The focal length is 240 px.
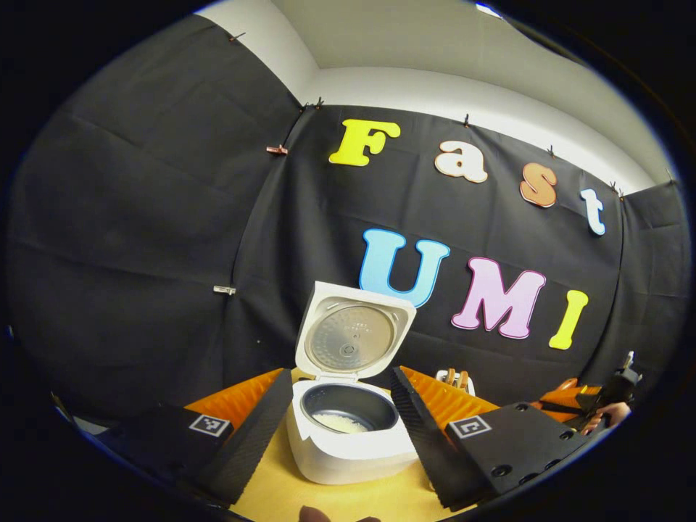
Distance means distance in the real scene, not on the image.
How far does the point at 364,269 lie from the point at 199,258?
634 millimetres

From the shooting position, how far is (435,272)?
82.1cm

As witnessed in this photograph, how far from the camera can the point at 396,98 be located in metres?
0.993

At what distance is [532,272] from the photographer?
2.372 ft

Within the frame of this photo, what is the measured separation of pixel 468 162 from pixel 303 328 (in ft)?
3.294

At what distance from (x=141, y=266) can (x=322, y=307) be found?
0.617m

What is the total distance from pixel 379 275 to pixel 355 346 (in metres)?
0.416

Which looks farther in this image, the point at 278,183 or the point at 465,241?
the point at 278,183

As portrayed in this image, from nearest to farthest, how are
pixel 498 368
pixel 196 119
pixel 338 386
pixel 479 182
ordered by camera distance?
pixel 338 386 < pixel 196 119 < pixel 498 368 < pixel 479 182

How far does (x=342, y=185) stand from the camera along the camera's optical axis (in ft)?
3.074

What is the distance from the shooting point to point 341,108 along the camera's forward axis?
40.04 inches

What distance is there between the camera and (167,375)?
0.607 metres

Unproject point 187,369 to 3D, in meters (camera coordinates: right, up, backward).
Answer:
(-0.676, -0.522, -0.707)

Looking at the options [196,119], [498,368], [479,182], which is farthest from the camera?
[479,182]

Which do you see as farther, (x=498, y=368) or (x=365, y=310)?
(x=498, y=368)

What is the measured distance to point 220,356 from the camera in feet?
2.953

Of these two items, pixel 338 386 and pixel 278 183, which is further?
pixel 278 183

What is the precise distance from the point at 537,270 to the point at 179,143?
1.443 metres

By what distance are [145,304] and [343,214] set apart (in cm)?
84.2

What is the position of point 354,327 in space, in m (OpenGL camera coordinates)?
(0.015, -0.158, -0.470)

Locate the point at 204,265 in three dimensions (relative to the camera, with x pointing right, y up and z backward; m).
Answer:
(-0.555, -0.019, -0.775)

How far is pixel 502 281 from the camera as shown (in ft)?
2.494

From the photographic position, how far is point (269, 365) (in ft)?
2.980
